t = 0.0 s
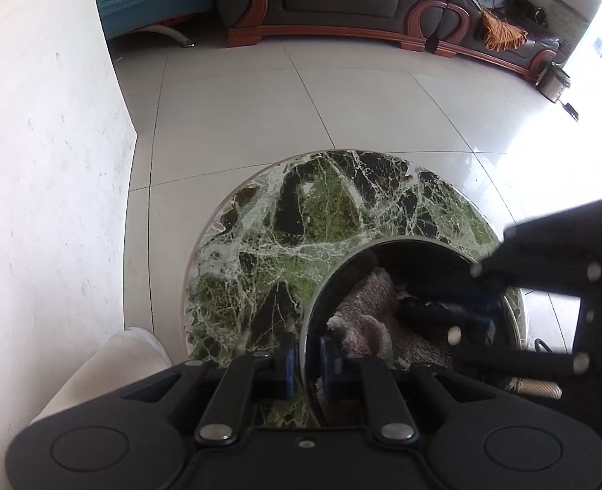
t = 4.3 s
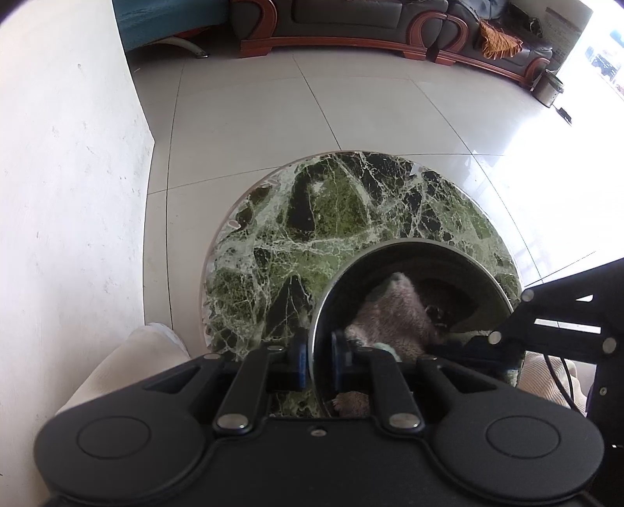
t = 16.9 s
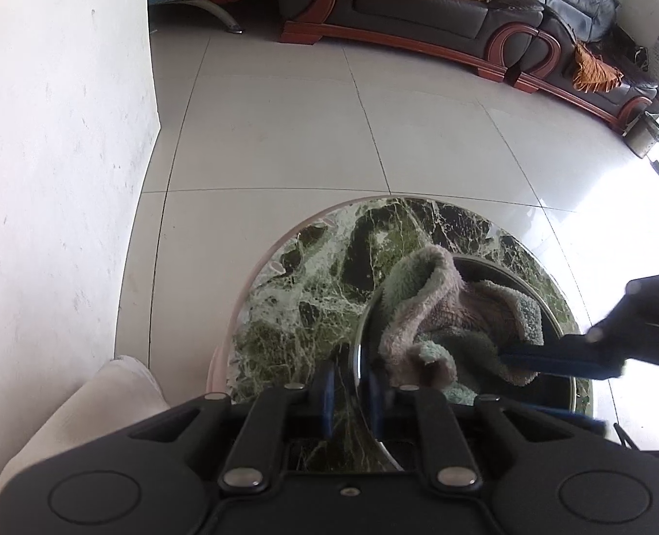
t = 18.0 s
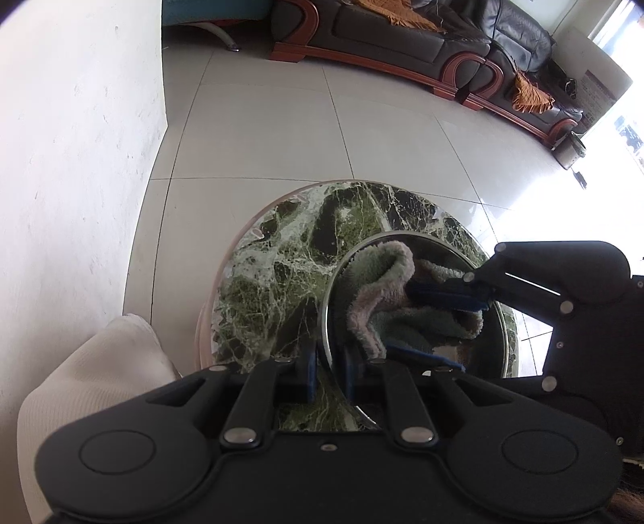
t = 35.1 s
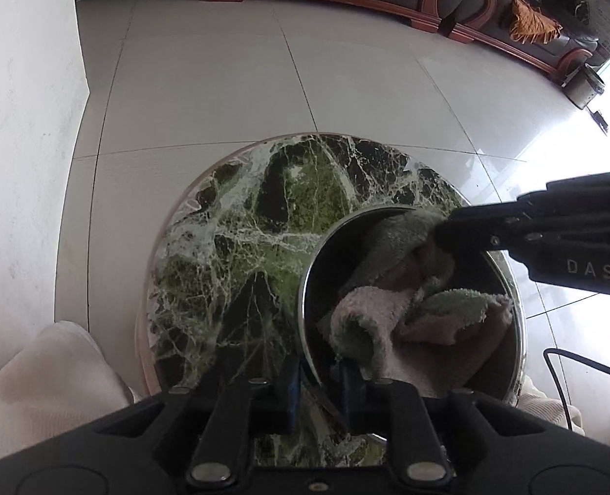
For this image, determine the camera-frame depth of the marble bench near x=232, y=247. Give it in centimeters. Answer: About 24 centimetres.
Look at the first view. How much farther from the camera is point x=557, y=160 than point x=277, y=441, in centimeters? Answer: It's 120 centimetres farther away.
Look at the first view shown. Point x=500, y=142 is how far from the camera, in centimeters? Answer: About 120 centimetres from the camera.
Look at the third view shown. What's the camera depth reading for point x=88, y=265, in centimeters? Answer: The camera is 55 centimetres from point x=88, y=265.
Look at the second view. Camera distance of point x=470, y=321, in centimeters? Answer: It's roughly 16 centimetres from the lens.
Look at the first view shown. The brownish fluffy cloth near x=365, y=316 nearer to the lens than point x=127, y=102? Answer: Yes
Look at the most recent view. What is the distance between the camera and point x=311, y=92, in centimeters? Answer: Around 113 centimetres.
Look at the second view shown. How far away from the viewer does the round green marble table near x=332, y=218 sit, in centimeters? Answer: 25 centimetres, roughly.
